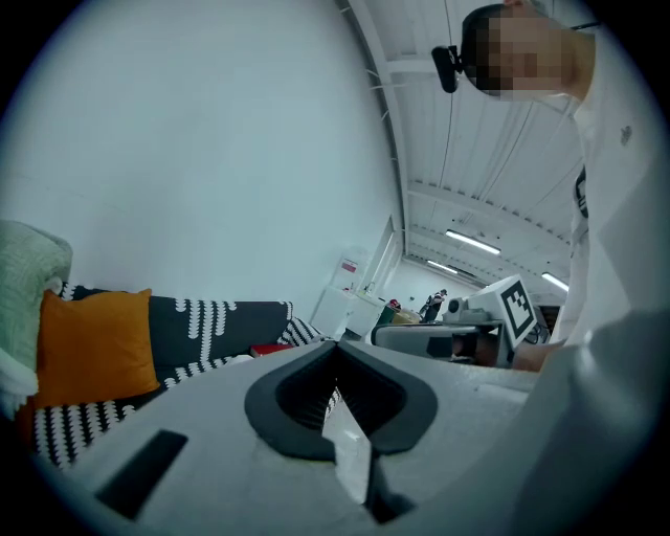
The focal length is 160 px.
How far away does the surface at <235, 223> sit from the point where this was shot in cm? A rough figure will do. Number only. -> 67
farther from camera: the surface at <465, 263> or the surface at <359, 321>? -> surface at <465, 263>
How much distance separates the camera from the surface at <201, 204> in cm? A rough figure will do. Number only. -> 51
From where this photo was taken, how far away is the surface at <285, 236> in cm? A rough figure will do. Number only. -> 99
How much more distant than the surface at <238, 137> is the surface at <440, 237> in cm? A rough figure will do. Number only. -> 348
